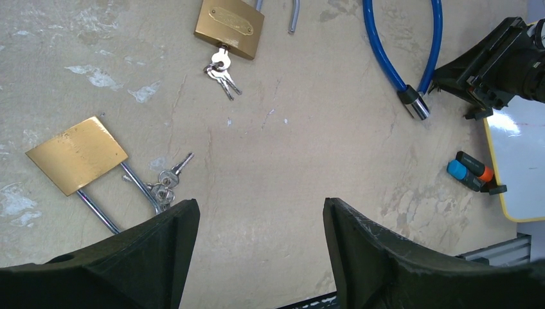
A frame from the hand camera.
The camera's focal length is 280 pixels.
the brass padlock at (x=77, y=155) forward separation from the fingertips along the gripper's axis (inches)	2.8
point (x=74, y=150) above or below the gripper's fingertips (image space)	above
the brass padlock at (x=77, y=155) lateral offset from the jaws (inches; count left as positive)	+6.2
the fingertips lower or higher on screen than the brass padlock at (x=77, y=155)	lower
